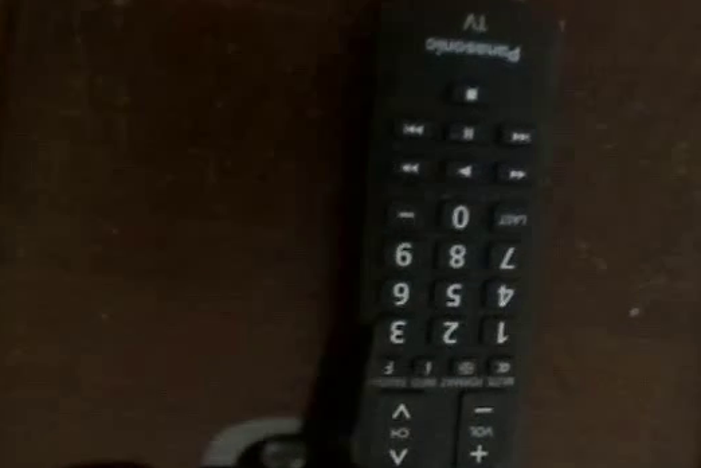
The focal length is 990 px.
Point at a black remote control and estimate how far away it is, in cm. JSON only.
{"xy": [466, 46], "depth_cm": 25.3}
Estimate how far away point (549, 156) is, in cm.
29.3
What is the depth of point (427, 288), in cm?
26.3
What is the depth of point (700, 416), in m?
0.326
